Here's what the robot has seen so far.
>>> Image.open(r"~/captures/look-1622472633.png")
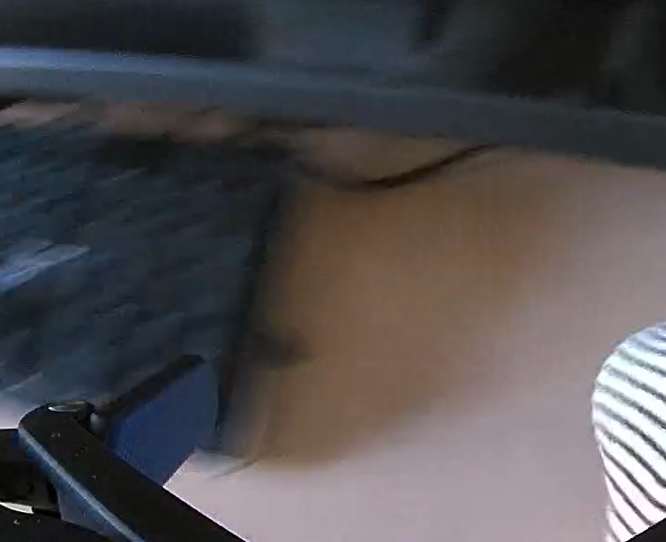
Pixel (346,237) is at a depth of thirty-one centimetres.
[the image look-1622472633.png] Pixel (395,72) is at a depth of twenty-one centimetres.
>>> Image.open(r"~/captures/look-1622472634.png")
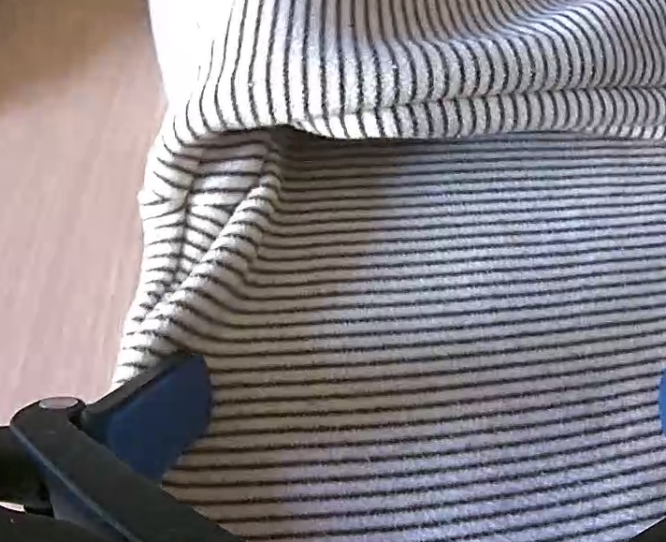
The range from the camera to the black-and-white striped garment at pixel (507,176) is eighteen centimetres.
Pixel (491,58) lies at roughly seventeen centimetres from the camera.
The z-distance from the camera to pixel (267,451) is fourteen centimetres.
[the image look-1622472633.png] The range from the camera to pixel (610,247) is twenty-nine centimetres.
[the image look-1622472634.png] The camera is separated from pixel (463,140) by nineteen centimetres.
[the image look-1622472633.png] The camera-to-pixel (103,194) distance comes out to twenty-seven centimetres.
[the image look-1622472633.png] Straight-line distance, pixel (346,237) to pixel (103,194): eleven centimetres.
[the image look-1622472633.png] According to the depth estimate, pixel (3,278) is twenty-five centimetres from the camera.
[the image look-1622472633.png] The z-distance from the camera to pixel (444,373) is twenty-five centimetres.
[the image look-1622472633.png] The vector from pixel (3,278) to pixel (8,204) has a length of four centimetres.
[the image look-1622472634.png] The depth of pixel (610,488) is thirteen centimetres.
